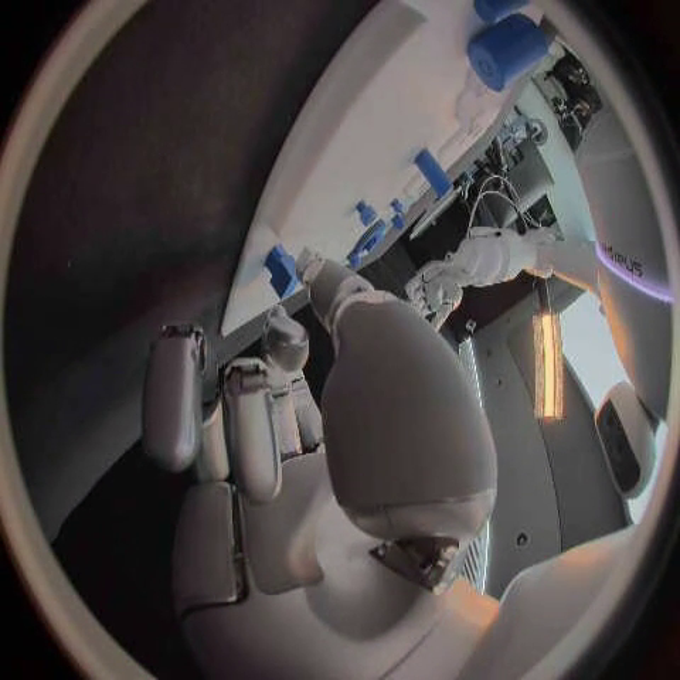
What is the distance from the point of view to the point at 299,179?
7.2 cm

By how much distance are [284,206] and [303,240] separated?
0.141 ft

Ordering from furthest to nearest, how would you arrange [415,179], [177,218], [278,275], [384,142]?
[415,179]
[278,275]
[384,142]
[177,218]

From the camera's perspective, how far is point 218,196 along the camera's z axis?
64mm

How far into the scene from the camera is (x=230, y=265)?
0.11 m

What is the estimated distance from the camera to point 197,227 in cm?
6.7

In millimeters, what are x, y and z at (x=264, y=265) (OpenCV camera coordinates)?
(-51, -42, 128)

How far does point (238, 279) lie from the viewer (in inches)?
4.55

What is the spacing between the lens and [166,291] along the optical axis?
0.08m

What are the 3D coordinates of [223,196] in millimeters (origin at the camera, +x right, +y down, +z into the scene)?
(-48, -50, 65)

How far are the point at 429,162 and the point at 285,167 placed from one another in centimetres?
12.4

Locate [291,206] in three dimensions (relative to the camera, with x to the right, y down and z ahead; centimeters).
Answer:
(-2.1, -5.1, 8.1)

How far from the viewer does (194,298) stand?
0.10 meters

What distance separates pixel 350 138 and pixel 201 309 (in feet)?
0.41

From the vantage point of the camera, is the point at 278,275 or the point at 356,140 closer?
the point at 356,140

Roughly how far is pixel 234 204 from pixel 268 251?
4.4cm

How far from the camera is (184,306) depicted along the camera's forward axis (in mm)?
98

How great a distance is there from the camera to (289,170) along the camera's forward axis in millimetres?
70

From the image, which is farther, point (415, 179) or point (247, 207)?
point (415, 179)

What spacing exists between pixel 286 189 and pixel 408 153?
0.10m

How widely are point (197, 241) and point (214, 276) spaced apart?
32mm

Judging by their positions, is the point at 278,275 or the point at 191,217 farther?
the point at 278,275

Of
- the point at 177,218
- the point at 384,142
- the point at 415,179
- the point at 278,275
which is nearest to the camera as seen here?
the point at 177,218
